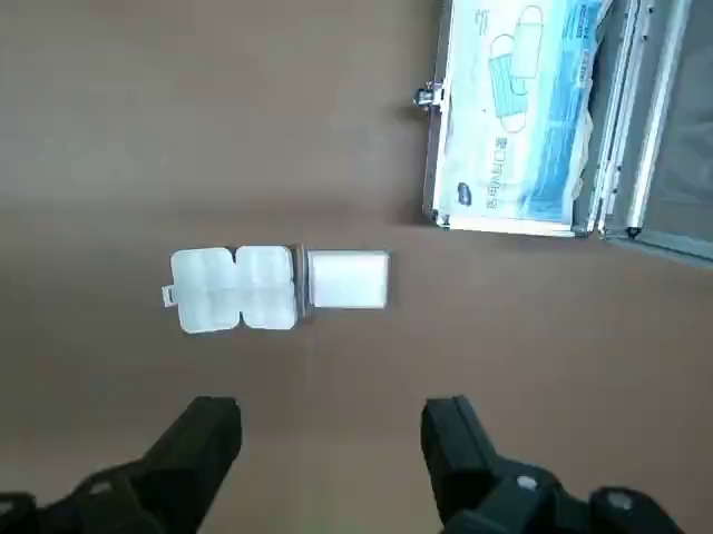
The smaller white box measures 10 centimetres across.
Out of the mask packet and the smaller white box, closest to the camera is the mask packet.
